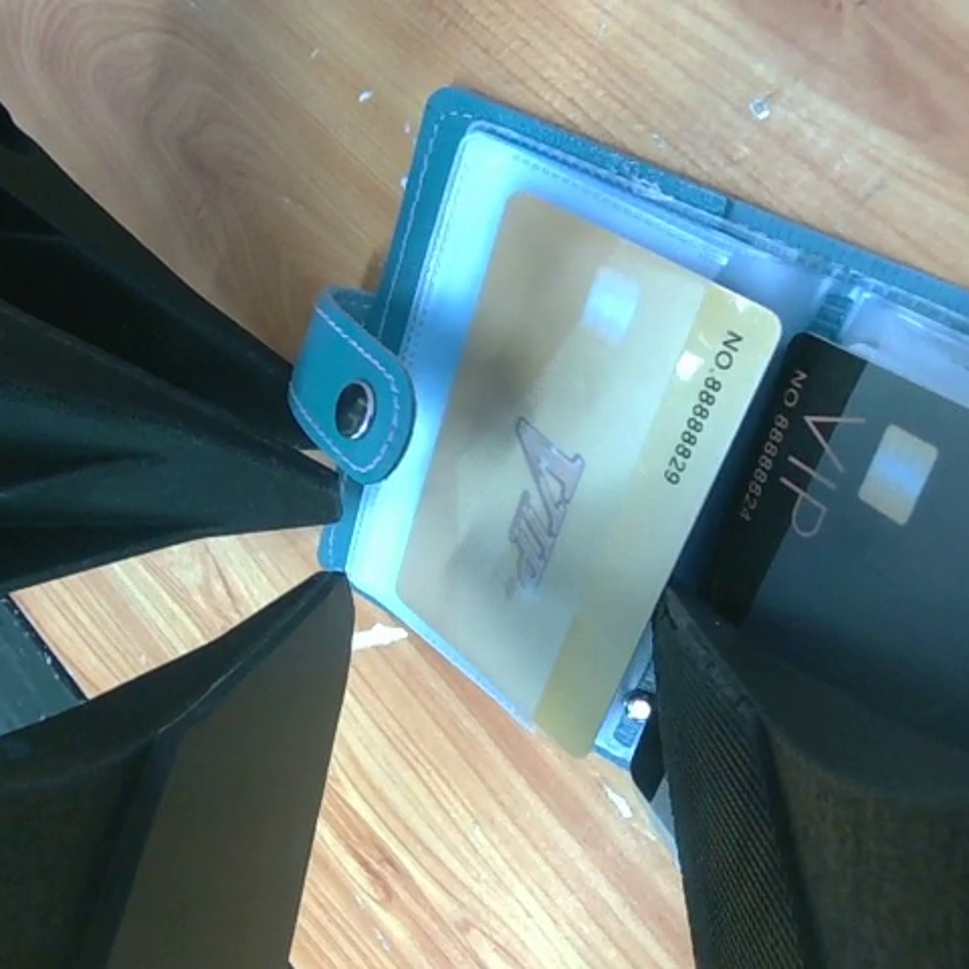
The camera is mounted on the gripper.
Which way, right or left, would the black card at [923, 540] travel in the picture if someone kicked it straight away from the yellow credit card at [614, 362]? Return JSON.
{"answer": "right"}
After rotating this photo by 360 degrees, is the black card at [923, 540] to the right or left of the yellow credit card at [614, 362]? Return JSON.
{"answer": "right"}
